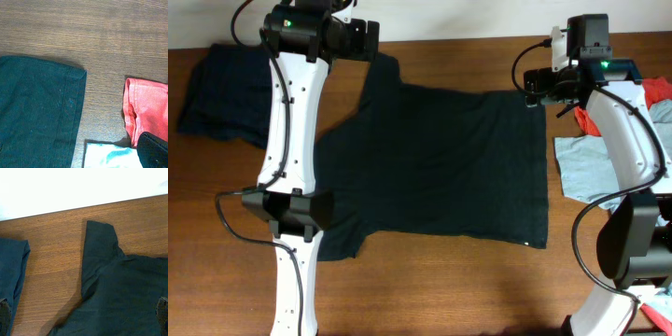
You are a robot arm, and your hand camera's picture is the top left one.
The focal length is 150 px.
In camera coordinates, the red-orange shirt at pixel (153, 112) has a depth of 10.3 inches.
